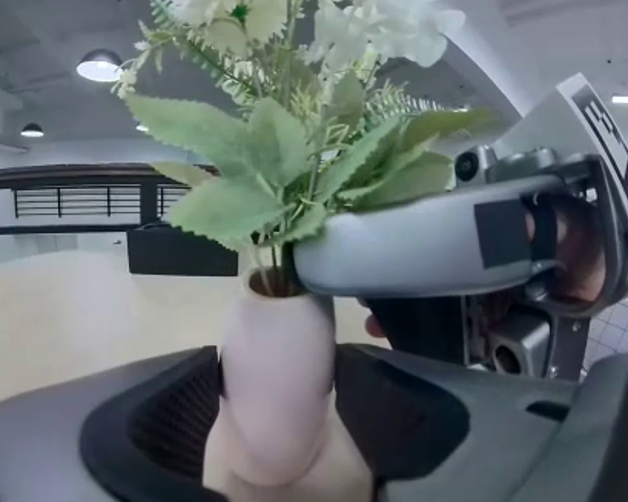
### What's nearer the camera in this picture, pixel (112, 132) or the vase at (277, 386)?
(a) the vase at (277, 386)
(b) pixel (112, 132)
(a)

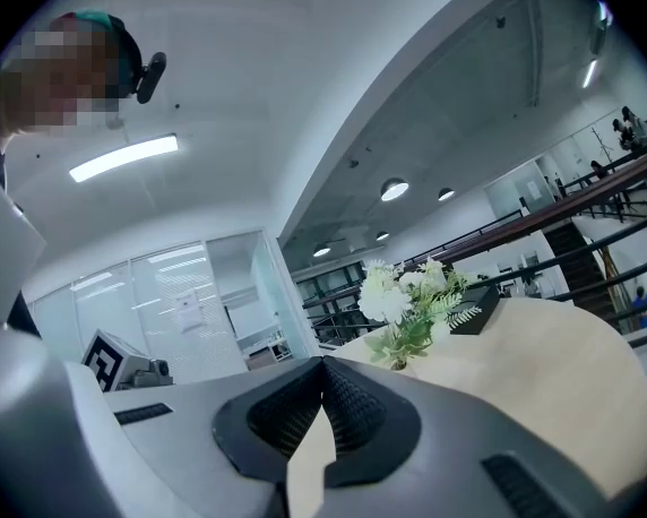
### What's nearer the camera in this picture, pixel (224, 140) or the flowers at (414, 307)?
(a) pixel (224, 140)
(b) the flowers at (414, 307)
(b)

